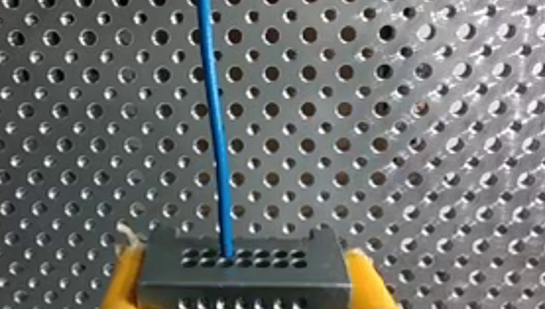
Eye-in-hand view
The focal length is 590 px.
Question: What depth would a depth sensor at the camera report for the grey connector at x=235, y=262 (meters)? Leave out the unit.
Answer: 0.129

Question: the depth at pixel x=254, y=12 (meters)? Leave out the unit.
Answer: 0.320

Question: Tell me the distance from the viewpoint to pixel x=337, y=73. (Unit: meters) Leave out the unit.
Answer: 0.324

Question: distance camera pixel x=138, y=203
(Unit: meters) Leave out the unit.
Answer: 0.348

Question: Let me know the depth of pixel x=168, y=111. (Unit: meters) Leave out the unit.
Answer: 0.336

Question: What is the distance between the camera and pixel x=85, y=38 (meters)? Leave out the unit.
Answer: 0.325

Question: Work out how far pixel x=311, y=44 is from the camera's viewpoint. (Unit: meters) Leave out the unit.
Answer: 0.320

